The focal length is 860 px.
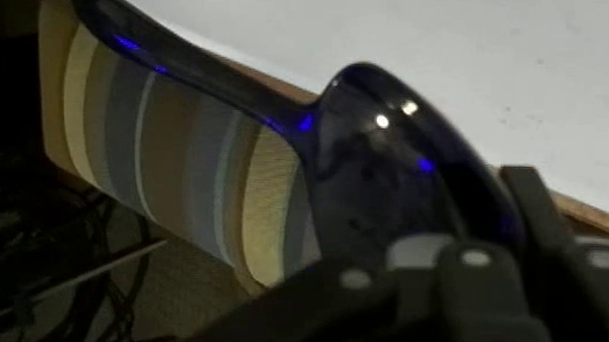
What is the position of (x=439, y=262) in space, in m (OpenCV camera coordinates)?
(0.020, 0.013, 0.127)

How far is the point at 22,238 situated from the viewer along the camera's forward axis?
58.5 centimetres

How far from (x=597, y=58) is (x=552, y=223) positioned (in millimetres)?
106

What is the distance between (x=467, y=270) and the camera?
124 mm

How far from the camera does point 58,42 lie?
18.45 inches

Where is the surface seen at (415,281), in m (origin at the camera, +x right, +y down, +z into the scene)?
(0.017, 0.017, 0.129)

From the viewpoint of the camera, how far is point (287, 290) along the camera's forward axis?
0.117 meters

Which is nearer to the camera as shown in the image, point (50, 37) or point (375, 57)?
point (375, 57)

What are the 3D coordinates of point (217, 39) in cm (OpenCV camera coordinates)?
(-3.2, -4.9, 31.3)

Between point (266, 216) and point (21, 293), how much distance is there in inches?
8.54

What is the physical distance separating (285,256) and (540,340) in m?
0.305

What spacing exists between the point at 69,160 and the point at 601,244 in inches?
16.03

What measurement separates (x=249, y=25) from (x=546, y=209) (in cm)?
17.7

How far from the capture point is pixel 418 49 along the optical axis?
264mm

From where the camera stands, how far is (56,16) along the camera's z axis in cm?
46.8

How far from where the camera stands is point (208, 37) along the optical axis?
0.315m

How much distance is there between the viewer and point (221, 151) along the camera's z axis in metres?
0.409

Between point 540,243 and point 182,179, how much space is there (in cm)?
30.8

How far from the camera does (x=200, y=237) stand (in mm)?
444
